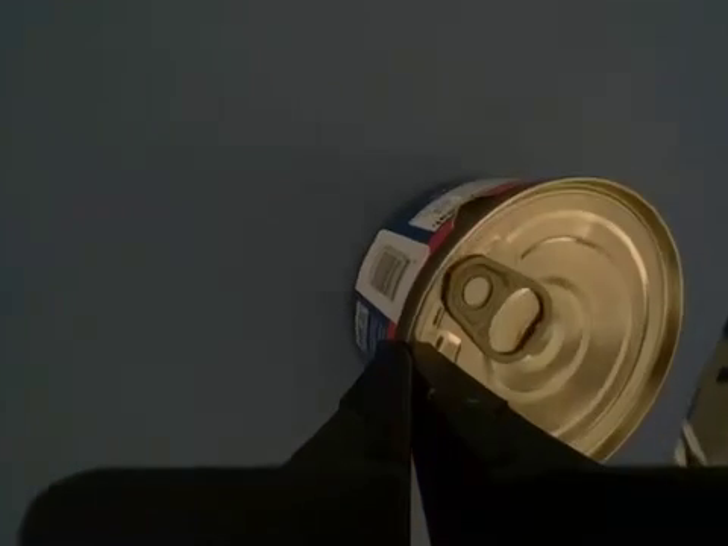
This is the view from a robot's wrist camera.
How far back from the lens is the point at (463,296)? Roughly is fine.

~12 centimetres

Identify the one closer to the camera: the point at (519,433) or the point at (116,175).

The point at (519,433)

Judging by depth only, is the point at (225,132) nearer to the viewer than the point at (578,81)?

Yes

What's the depth to the point at (337,114)? Roughly is fine.

~13 centimetres

From the camera, how far is the point at (91,345)? Roughly is fine.

~13 centimetres

